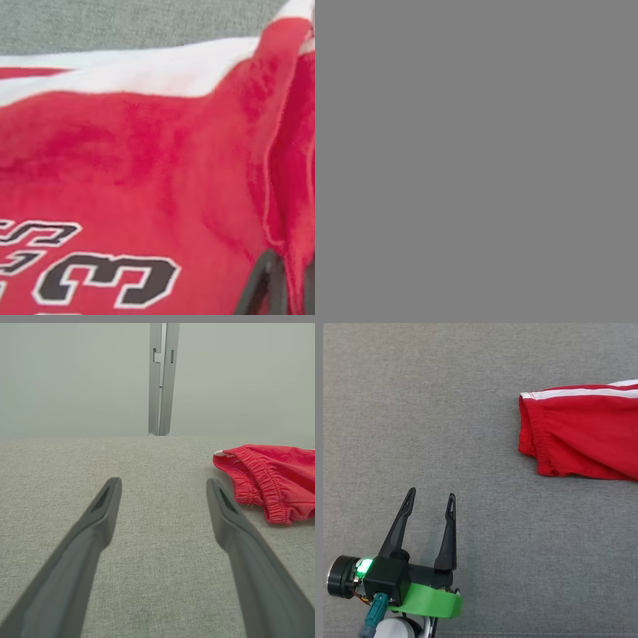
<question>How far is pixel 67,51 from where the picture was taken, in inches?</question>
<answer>7.9</answer>
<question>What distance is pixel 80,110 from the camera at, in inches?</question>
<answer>5.6</answer>
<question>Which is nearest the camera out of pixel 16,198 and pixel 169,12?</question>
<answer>pixel 16,198</answer>
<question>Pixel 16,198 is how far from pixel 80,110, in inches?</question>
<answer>1.2</answer>
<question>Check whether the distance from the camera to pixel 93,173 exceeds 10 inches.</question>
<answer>No.</answer>
